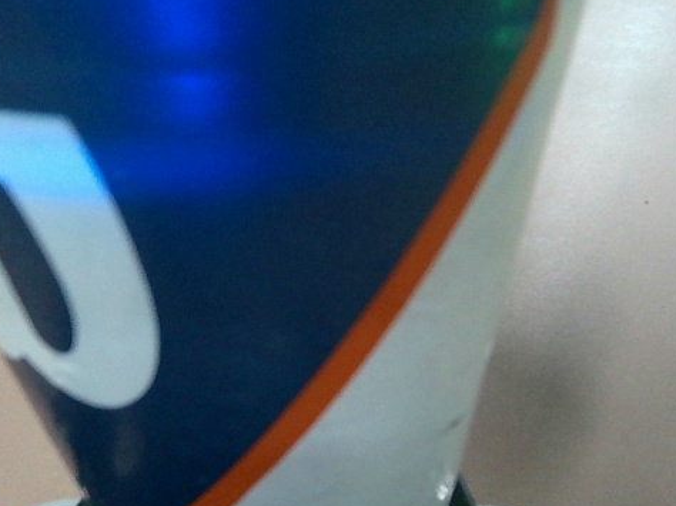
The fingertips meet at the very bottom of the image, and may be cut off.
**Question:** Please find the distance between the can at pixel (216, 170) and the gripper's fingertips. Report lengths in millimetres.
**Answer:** 142

